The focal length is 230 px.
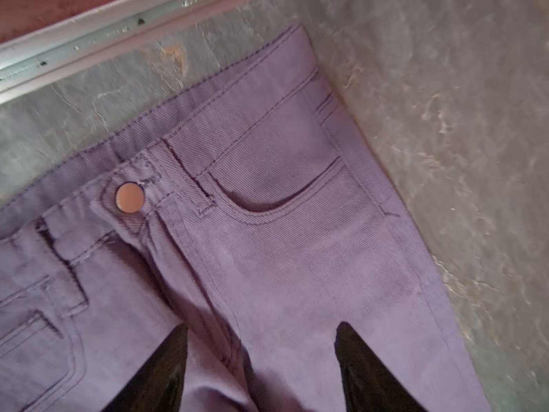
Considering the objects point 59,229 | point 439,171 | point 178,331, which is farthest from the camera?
point 439,171

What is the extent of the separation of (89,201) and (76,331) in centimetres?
7.5

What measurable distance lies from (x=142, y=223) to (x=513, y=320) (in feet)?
1.405

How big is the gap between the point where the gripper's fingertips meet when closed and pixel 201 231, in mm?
90

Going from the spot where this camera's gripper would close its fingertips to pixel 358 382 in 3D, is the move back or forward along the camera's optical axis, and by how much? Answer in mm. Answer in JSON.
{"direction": "back", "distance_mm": 18}

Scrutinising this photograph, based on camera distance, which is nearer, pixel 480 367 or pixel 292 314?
pixel 292 314

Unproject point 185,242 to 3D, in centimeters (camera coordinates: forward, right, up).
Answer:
(16.1, -6.4, -2.4)

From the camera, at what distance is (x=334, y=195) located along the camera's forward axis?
202 millimetres

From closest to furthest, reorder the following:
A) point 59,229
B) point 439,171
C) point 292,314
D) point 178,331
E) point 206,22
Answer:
1. point 178,331
2. point 59,229
3. point 206,22
4. point 292,314
5. point 439,171

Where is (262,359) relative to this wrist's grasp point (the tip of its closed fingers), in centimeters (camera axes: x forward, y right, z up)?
(9.8, -0.5, -7.0)

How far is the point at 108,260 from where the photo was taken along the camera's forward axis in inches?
5.27

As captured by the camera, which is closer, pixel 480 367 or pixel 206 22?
pixel 206 22

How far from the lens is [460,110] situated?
239 mm

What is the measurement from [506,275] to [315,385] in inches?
10.26

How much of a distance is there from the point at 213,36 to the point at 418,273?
26.9cm

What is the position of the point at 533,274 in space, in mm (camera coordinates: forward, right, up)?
(303, 319, -79)

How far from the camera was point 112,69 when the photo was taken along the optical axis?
0.482 feet

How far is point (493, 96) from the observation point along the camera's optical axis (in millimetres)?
250

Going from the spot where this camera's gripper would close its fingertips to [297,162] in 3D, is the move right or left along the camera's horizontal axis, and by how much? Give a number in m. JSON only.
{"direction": "right", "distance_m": 0.023}

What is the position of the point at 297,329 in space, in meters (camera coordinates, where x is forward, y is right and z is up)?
(0.202, 0.019, -0.100)

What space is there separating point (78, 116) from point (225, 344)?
18.3 cm

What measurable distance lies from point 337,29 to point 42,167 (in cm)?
23.6

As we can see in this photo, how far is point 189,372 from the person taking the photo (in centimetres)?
14.7

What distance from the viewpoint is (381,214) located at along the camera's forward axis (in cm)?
22.0

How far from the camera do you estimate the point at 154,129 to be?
0.156 metres

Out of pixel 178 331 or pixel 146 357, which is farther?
pixel 146 357

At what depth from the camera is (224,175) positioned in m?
0.165
